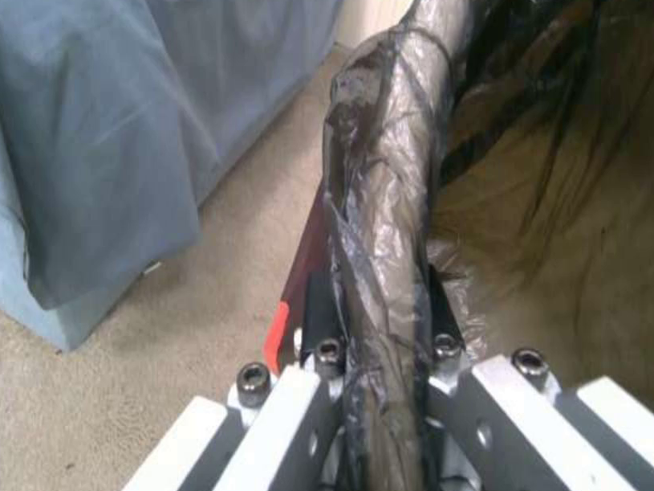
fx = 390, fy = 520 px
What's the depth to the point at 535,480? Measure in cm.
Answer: 7.2cm
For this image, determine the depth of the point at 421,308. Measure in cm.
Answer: 10.4cm
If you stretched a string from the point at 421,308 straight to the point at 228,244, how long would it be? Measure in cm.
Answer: 48.5cm
